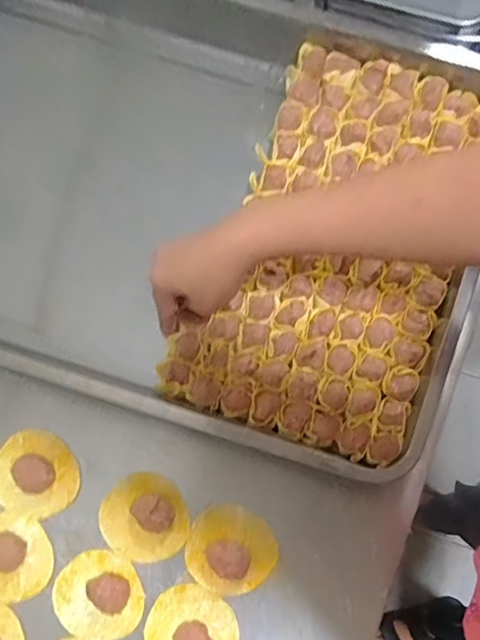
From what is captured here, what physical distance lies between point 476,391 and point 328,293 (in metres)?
0.951

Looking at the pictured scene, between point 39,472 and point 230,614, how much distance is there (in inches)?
8.69

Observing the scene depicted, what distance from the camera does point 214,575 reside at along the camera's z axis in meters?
0.450

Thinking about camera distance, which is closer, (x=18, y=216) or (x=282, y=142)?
(x=282, y=142)

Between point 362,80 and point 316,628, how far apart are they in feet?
1.626

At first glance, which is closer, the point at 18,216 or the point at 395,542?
the point at 395,542

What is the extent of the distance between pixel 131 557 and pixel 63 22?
0.522 m

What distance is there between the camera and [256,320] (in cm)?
51.3

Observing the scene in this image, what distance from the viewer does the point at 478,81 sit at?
0.558m

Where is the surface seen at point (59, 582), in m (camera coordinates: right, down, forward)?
(-0.168, 0.242, 0.468)

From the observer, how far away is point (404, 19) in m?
0.665

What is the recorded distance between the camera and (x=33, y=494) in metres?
0.499

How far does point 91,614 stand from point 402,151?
50.4cm

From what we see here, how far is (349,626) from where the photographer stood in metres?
0.424

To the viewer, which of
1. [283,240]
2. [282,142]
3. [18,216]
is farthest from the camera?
[18,216]

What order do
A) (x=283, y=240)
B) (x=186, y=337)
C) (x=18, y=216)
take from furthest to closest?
(x=18, y=216), (x=186, y=337), (x=283, y=240)

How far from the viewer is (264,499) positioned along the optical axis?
0.479 m

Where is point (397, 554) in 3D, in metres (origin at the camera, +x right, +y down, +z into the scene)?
(0.139, 0.209, 0.440)

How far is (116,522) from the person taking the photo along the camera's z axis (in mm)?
482

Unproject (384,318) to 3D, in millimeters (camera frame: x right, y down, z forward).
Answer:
(128, 7, 495)

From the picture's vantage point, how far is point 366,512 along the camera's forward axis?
45.9 centimetres

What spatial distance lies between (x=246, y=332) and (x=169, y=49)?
295 mm
